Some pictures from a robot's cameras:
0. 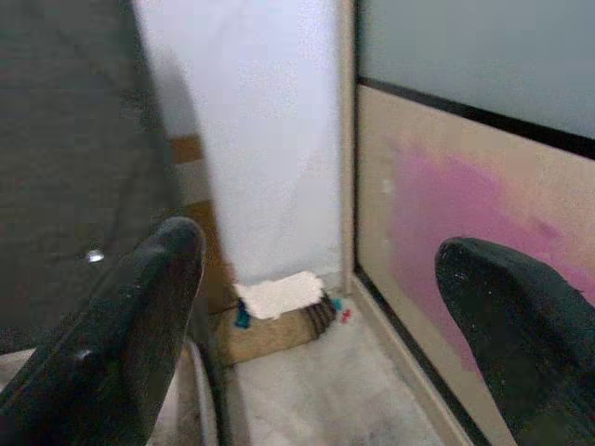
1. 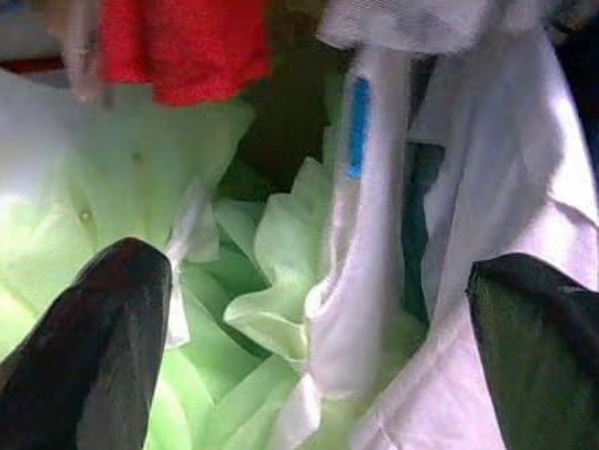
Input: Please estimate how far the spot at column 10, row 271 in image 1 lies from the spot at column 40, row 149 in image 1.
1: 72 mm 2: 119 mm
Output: 1
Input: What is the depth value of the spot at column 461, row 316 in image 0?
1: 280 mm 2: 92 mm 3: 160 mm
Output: 2
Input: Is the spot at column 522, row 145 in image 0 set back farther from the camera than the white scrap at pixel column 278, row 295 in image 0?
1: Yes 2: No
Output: 2
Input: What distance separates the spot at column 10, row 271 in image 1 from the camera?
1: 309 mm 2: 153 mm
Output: 1
